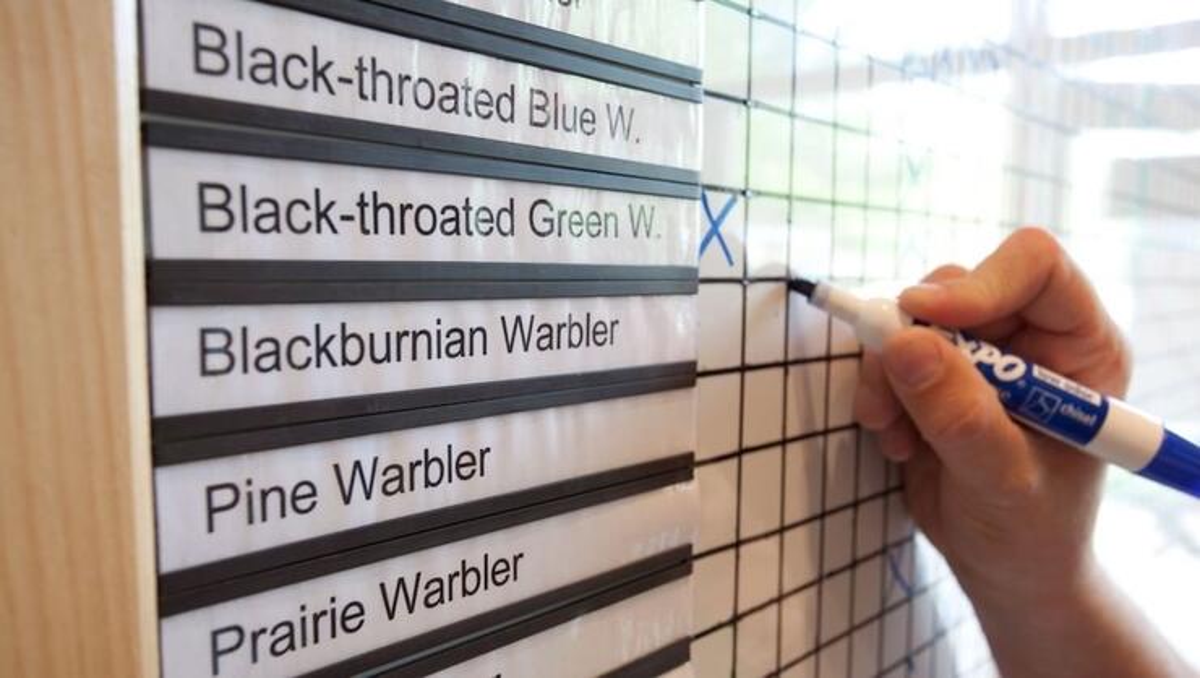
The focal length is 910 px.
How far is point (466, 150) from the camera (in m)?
0.224
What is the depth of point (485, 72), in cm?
22.7
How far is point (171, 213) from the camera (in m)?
0.184
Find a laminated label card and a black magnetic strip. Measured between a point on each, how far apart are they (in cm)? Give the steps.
Laminated label card: pixel (399, 216), depth: about 21.4 cm
Black magnetic strip: pixel (394, 133), depth: about 21.1 cm
Difference in the image plane: about 1.9 cm
Depth difference = 21.4 - 21.1 = 0.3 cm
Distance = sqrt(difference in the image plane^2 + depth difference^2) = sqrt(1.9^2 + 0.3^2) = 1.9 cm
